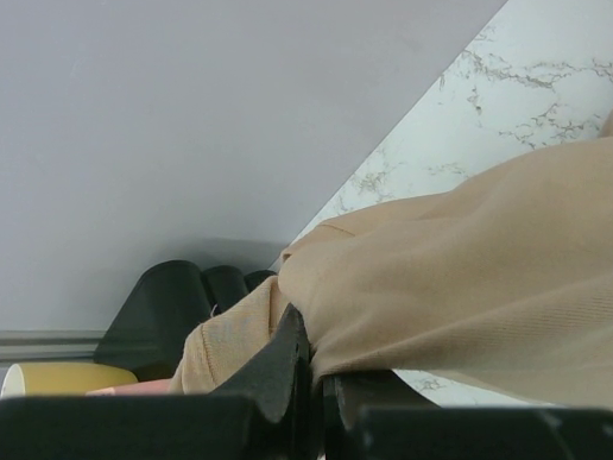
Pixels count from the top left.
Answer this for the image: point x=201, y=49 closer to the camera than point x=159, y=340? Return a boolean.
True

I'm wondering how far point x=140, y=2 is from point x=201, y=49. Report lengths in cm. Round it. Just the number.
5

So how far away from us is point x=283, y=104 in this picture? Report lengths in cm. Round it. Just the number.
43

How far into the scene is point x=580, y=64, counting from the camera? Report lengths in cm. Round it. Just the number.
38

In this image, which is closer: point x=277, y=266 or point x=169, y=230?
point x=169, y=230

How far are point x=283, y=104 and point x=580, y=64 from each other? Report lengths in cm. Round it. Just the number.
26

So how far away from us is point x=140, y=2 in this picture? Report lengths in cm. Round it. Just the number.
32

